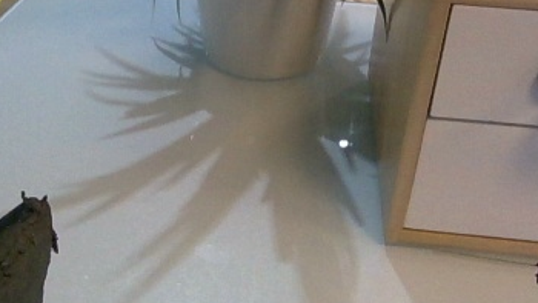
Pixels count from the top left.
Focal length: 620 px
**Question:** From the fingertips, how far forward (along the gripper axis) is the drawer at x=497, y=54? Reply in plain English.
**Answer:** 25.6 cm or so.

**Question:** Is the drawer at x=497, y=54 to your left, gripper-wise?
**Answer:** no

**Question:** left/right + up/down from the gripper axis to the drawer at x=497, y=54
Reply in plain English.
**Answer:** Shift 14.6 cm right and 9.5 cm down.

